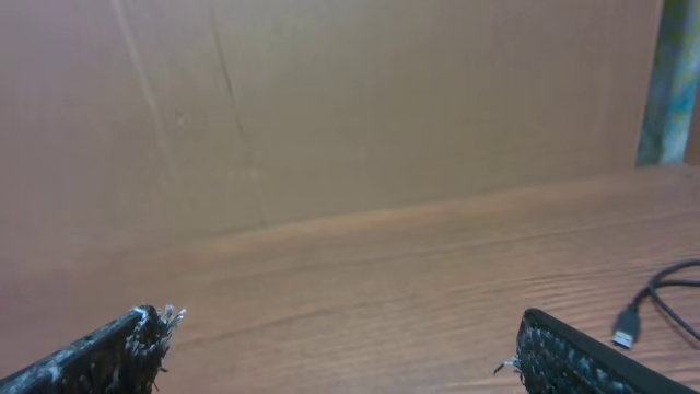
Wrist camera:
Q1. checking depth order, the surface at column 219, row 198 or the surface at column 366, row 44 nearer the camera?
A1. The surface at column 366, row 44 is nearer the lens.

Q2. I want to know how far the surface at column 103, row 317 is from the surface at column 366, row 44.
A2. The distance is about 0.541 m.

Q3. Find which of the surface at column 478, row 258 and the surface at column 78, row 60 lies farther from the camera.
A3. The surface at column 78, row 60 lies farther out.

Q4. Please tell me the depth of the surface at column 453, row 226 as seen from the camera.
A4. The depth is 0.538 m.

